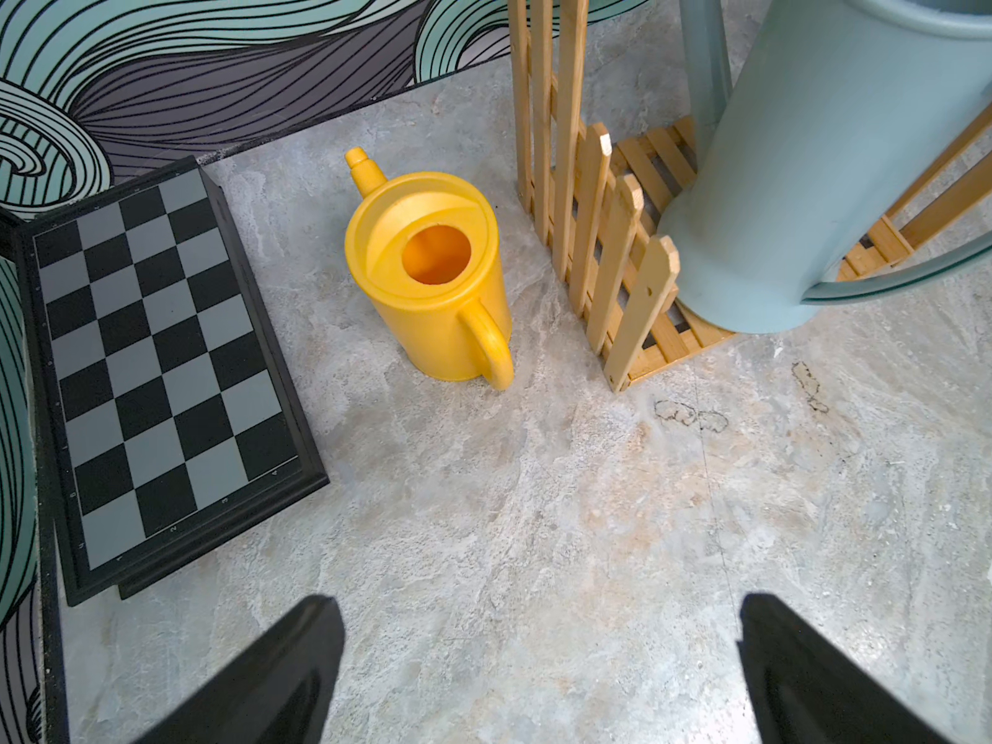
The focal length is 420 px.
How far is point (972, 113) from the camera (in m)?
0.191
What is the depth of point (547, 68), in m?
0.247
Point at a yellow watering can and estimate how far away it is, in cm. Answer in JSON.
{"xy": [423, 236], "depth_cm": 26.2}
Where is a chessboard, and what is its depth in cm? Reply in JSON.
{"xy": [175, 442], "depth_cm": 30.0}
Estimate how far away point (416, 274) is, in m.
0.269
